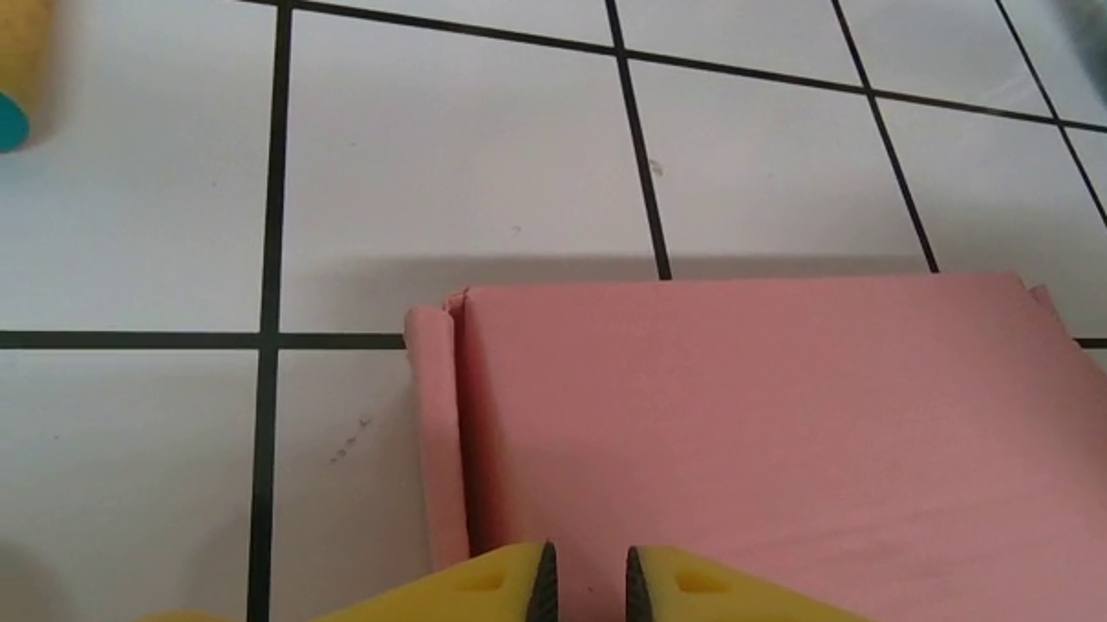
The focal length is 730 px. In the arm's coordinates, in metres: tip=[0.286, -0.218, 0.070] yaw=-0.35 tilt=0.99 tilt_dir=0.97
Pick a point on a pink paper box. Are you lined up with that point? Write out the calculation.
Pink paper box: pixel (904, 449)
Spot straight below the gripper: (573, 585)
Gap right in the image ≈ 0.065 m
Gap up in the image ≈ 0.026 m
Image right, in the arm's axes = (cos(yaw), sin(yaw)) = (cos(-0.35), sin(-0.35)) = (0.939, -0.343)
Image up, in the arm's axes = (-sin(yaw), cos(yaw)) = (0.343, 0.939)
Move = gap right · image right + gap up · image up = 0.065 · (0.939, -0.343) + 0.026 · (0.343, 0.939) = (0.070, 0.002) m
New position = tip + move = (0.286, -0.218) + (0.070, 0.002) = (0.356, -0.216) m
Distance to move = √(0.070² + 0.002²) = 0.070 m
Lined up (within 0.02 m)? 0.070 ≥ 0.02, so no
